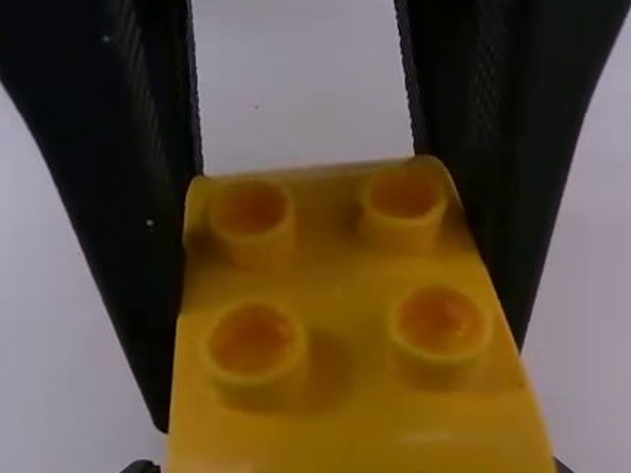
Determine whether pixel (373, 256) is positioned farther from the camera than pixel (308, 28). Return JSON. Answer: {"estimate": false}
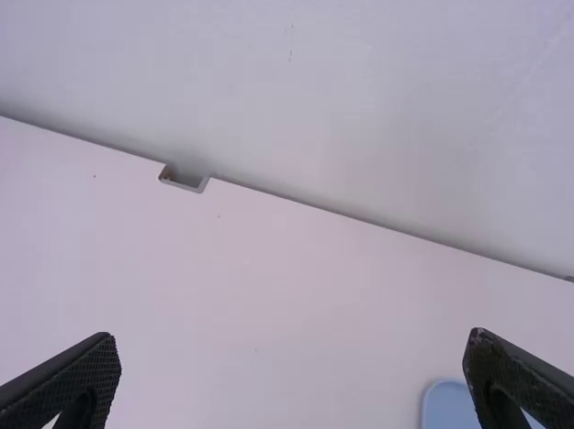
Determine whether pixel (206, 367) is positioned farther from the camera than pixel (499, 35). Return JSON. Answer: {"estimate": true}
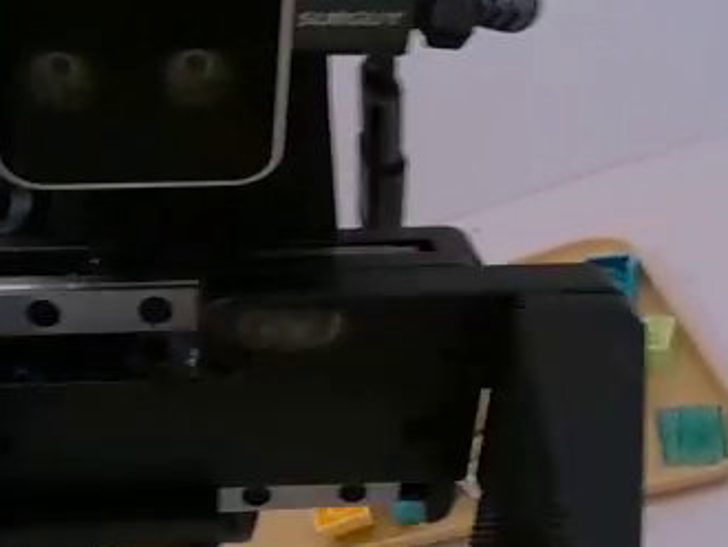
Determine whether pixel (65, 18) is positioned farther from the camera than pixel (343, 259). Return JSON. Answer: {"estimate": false}
